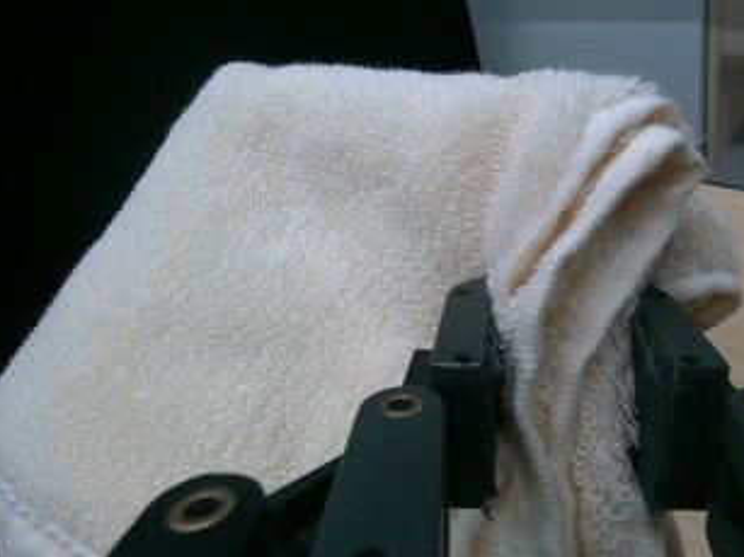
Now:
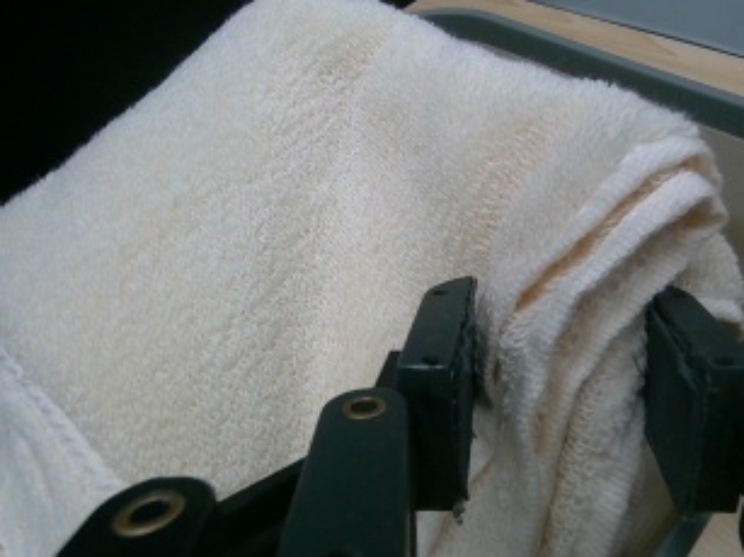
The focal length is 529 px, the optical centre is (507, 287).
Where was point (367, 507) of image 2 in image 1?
on the gripper
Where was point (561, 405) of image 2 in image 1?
moved
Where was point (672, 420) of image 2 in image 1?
on the gripper
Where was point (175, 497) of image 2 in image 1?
on the gripper
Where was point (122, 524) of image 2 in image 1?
on the gripper
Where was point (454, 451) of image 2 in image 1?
on the gripper
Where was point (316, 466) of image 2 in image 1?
on the gripper
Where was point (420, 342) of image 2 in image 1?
on the gripper
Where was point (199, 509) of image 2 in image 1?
on the gripper
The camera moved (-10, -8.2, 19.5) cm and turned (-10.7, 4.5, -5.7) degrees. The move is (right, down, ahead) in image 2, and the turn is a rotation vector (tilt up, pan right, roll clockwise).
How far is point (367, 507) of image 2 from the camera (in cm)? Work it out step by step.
Same point in image 1: it moves with the camera, so can't triangulate
Estimated depth ≈ 5.2 cm
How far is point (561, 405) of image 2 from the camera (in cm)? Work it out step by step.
Same point in image 1: it moved, so can't triangulate
Estimated depth ≈ 9.1 cm
